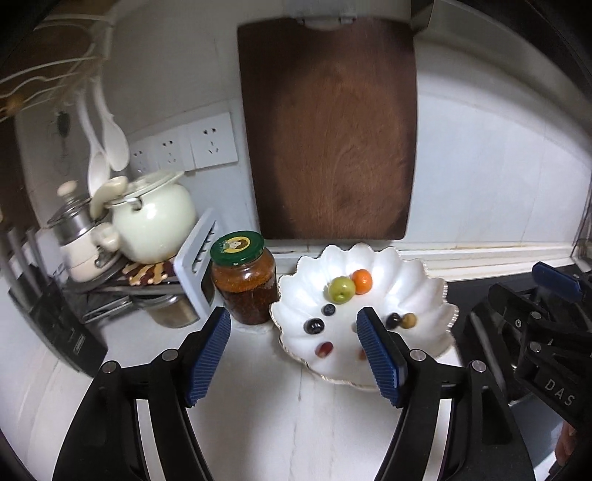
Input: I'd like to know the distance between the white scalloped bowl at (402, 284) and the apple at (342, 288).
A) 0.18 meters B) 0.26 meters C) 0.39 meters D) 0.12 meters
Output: D
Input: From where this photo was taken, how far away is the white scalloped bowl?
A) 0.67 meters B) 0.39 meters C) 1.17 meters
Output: B
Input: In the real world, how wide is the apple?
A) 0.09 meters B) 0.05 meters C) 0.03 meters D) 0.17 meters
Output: B
